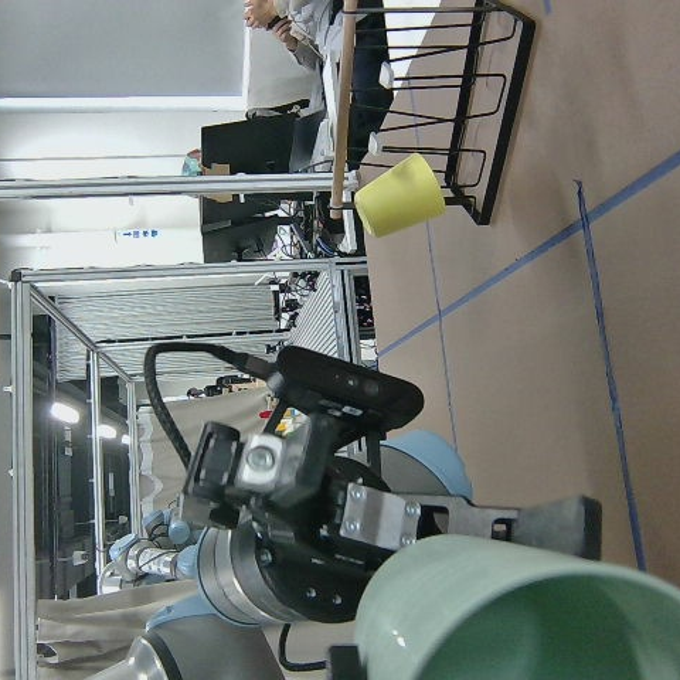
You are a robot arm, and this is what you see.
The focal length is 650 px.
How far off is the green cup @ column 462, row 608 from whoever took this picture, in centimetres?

14.0 centimetres

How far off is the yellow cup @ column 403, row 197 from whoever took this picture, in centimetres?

72.2 centimetres

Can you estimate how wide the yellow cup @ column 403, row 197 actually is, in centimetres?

6.5 centimetres

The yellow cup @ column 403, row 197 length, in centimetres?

9.2 centimetres

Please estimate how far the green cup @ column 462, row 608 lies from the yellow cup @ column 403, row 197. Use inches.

24.5 inches

